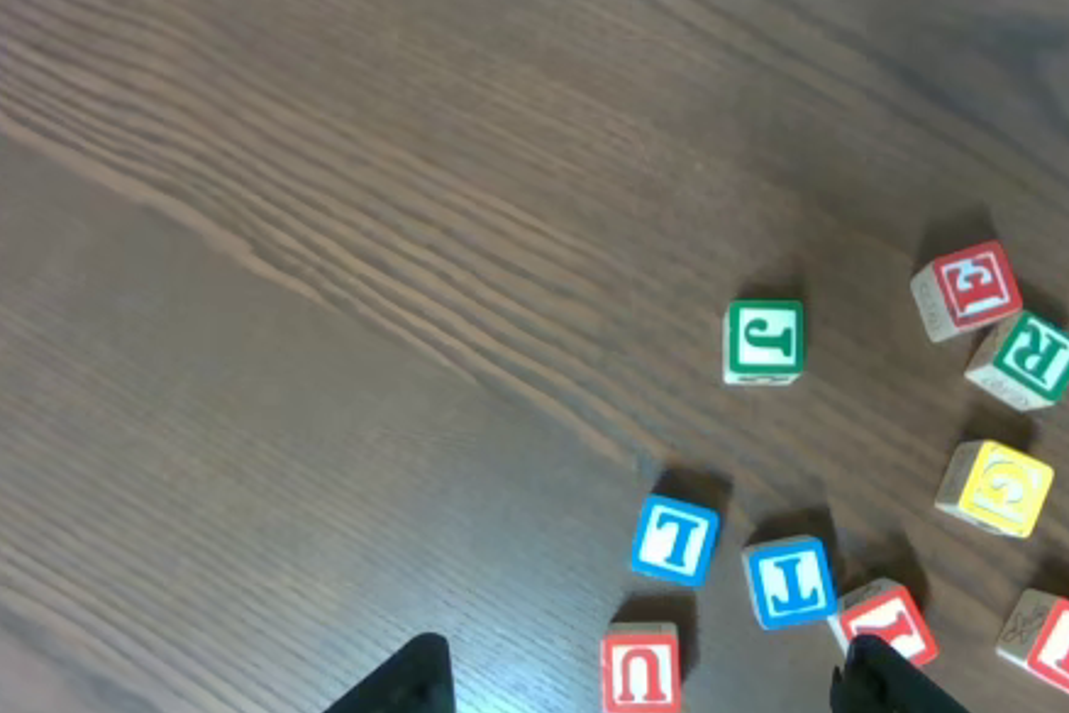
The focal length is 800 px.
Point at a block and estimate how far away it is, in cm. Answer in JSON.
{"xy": [999, 482], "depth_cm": 31.1}
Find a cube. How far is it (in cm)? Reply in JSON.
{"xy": [1062, 643], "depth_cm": 30.3}
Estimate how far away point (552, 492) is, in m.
0.348
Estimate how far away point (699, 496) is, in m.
0.345
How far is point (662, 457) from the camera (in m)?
0.348
